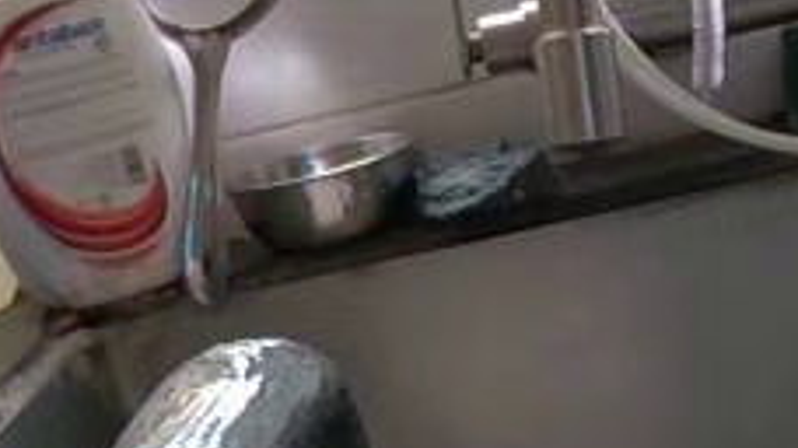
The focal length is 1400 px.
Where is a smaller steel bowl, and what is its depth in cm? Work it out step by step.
Position in the image: (327, 194)
Edge pixels: (242, 217), (415, 173)
Apparent size = sqrt((415 - 242)^2 + (217 - 173)^2) = 179 px
Physical size: about 7.7 cm
Distance from the camera = focal length * physical size / apparent size = 1400 * 7.7 / 179 = 60.2 cm
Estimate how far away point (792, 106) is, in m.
0.62
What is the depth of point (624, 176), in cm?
60.2
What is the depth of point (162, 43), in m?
0.60
